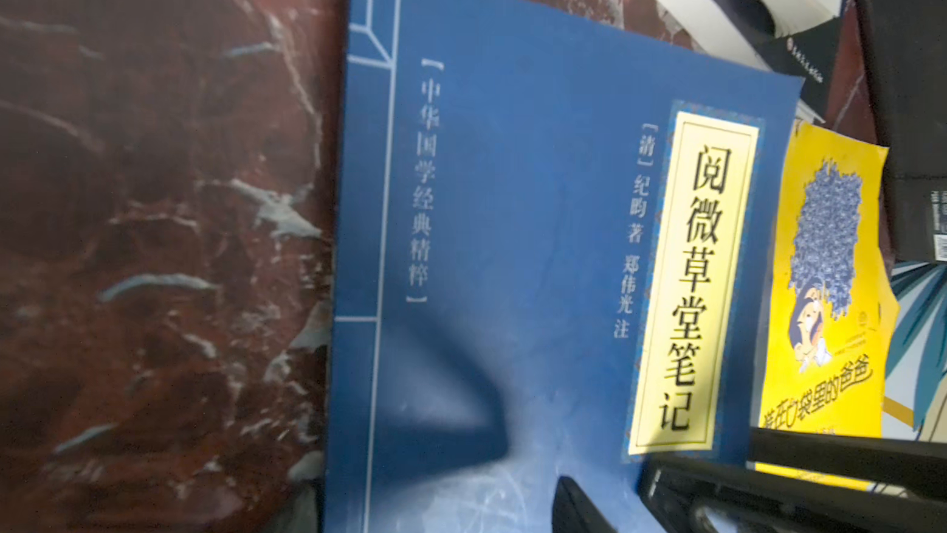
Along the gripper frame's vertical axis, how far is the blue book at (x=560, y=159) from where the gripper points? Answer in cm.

The up/down move of the end effector in its own frame that lines it up with the blue book at (x=560, y=159) is 6.4 centimetres up.

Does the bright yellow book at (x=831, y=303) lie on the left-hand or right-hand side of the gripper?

For the bright yellow book at (x=831, y=303), it's right.

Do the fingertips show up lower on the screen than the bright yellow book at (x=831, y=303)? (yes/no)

Yes.

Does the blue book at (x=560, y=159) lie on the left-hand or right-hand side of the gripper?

For the blue book at (x=560, y=159), it's right.

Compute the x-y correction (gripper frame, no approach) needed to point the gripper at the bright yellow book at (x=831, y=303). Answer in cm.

It's 24.8 centimetres right and 4.8 centimetres down in the gripper's frame.

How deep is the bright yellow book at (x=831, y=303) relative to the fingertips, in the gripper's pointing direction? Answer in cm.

I'd say 15.4 centimetres.

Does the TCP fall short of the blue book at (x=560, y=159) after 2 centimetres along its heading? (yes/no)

Yes.

